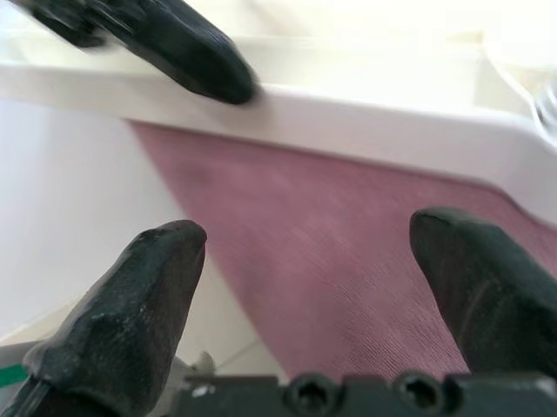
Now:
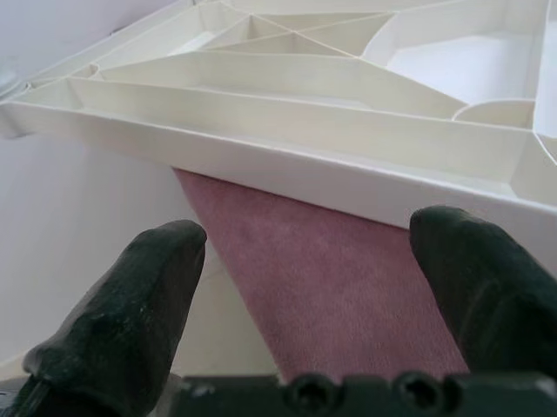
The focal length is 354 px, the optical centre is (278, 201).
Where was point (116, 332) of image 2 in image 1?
on the gripper
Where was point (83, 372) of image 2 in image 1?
on the gripper
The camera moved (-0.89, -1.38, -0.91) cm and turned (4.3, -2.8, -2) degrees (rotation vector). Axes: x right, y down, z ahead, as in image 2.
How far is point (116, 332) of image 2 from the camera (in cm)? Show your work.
In image 1: it moves with the camera, so can't triangulate
Depth ≈ 5.8 cm
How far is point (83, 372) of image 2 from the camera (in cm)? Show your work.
In image 1: it moves with the camera, so can't triangulate
Depth ≈ 5.4 cm
